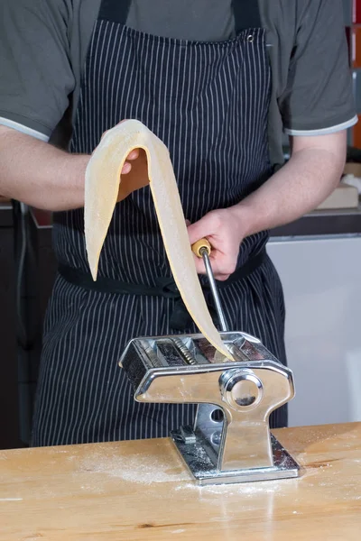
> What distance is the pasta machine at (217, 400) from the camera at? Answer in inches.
Its depth is about 64.6 in.
